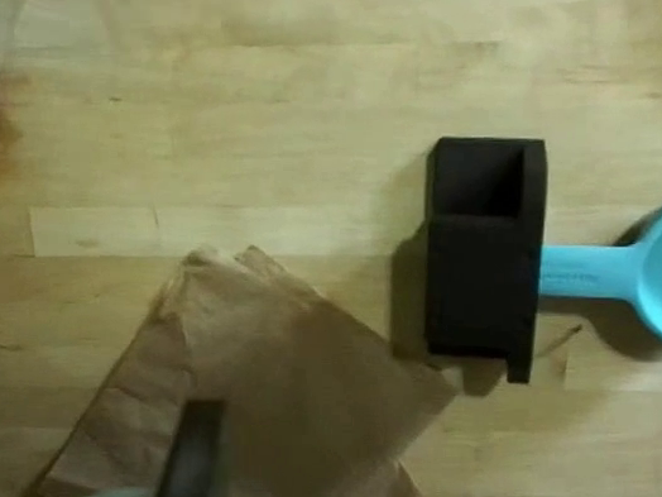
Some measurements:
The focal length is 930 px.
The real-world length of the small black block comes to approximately 0.09 metres.
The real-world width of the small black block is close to 0.05 metres.
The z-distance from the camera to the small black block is 0.37 metres.
